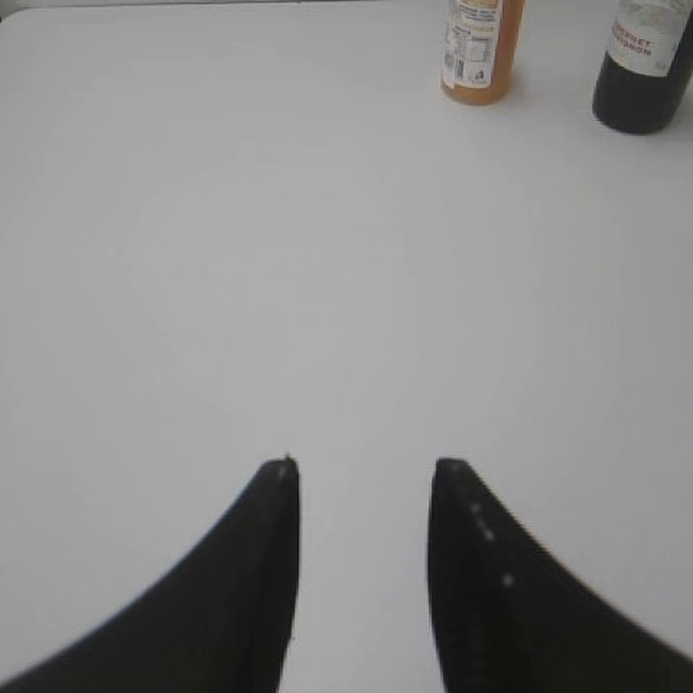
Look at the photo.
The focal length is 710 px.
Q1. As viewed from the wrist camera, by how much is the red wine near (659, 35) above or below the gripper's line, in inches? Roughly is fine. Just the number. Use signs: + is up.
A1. +3

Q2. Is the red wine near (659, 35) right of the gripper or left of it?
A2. right

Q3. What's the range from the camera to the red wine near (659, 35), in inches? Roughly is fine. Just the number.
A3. 18

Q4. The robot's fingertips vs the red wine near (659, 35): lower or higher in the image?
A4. lower

